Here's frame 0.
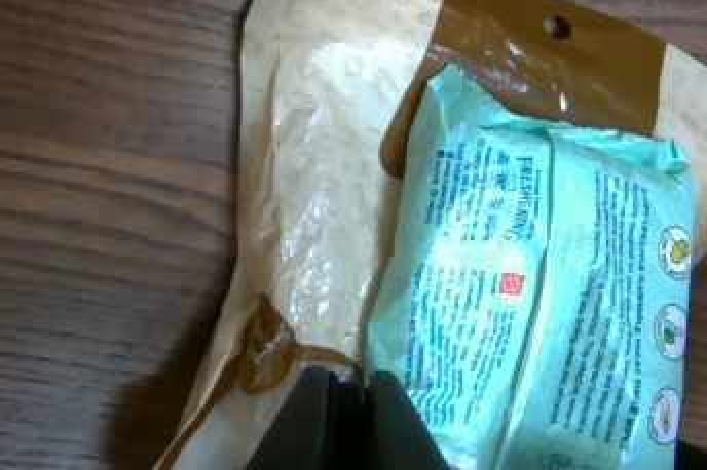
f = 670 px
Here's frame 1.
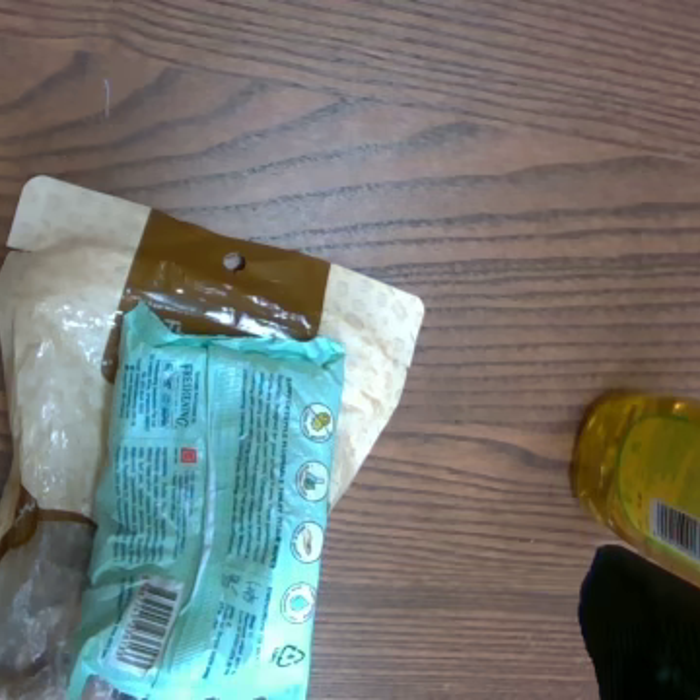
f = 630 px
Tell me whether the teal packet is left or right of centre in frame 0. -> right
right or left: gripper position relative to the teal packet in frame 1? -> right
